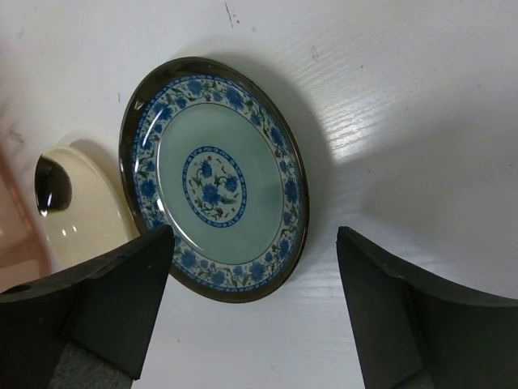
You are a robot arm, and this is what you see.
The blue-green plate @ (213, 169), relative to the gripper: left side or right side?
Left.
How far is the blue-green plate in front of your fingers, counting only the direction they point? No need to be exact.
6 cm.
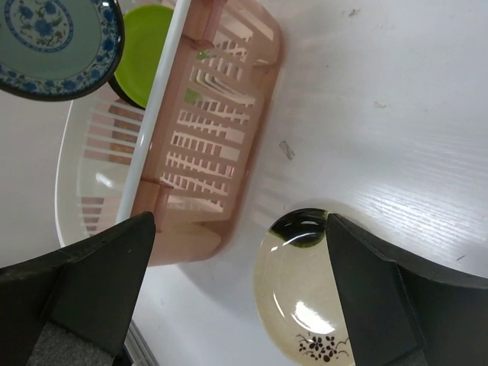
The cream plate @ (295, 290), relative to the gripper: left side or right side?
Right.
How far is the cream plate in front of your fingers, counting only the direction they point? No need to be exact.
3 cm.
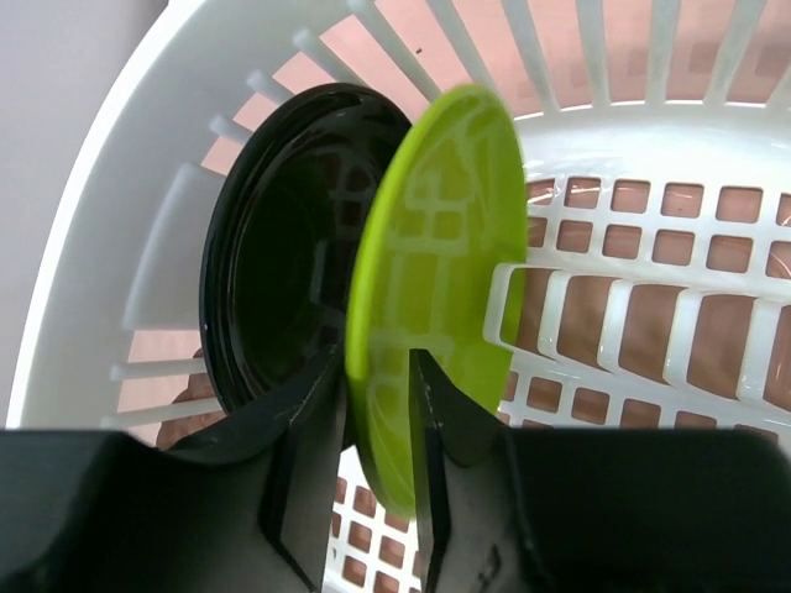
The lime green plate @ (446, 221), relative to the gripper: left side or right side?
Right.
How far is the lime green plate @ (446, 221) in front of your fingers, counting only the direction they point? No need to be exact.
5 cm.
